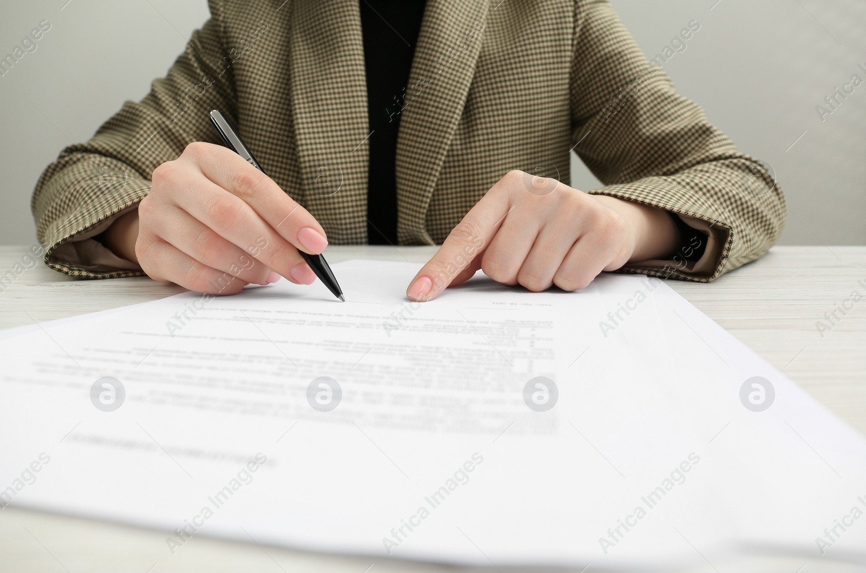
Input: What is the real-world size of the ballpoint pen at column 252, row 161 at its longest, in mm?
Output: 130 mm
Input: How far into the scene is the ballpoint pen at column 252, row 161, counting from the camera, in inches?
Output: 14.3 in
